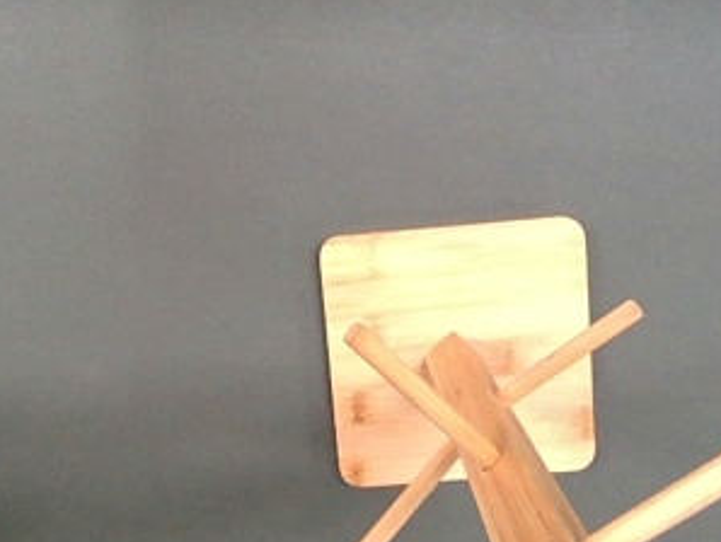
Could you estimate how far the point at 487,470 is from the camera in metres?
0.365

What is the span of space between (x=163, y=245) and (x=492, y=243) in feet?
0.666

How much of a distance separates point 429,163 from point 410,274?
0.069m

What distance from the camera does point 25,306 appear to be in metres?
0.584

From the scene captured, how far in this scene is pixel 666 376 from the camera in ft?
1.974

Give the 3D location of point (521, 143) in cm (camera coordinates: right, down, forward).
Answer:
(9.7, -7.7, 57.9)

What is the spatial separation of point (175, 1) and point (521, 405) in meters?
0.328

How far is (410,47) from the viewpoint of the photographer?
1.870ft

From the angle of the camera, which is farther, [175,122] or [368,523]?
[368,523]

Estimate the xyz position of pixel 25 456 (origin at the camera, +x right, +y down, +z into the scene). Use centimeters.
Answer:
(-22.0, 12.1, 59.7)

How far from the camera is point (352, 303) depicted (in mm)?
578

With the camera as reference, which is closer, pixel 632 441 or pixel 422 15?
pixel 422 15

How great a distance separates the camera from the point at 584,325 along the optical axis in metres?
0.585

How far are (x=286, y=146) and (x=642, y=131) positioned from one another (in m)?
0.216

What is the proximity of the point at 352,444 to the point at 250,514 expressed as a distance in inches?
3.31

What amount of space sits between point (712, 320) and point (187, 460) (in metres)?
0.343

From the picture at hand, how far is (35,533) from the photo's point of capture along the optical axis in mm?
604

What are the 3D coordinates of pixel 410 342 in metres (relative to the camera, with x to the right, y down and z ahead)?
(0.030, 0.044, 0.583)

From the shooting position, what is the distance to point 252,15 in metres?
0.565

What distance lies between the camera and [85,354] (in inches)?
23.18
